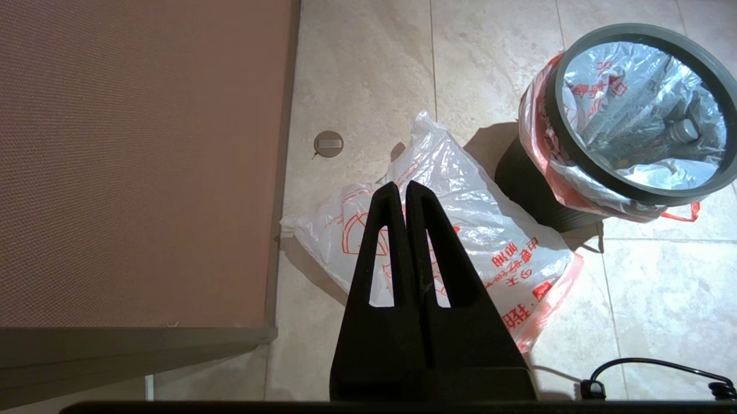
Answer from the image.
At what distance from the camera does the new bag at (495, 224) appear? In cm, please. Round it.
It's 59 centimetres away.
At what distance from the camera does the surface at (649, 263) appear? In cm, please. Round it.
It's 70 centimetres away.
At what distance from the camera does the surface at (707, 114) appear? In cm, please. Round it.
It's 50 centimetres away.
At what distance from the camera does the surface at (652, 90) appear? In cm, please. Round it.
It's 54 centimetres away.
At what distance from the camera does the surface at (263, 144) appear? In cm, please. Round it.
It's 57 centimetres away.
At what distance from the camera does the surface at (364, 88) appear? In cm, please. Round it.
It's 80 centimetres away.
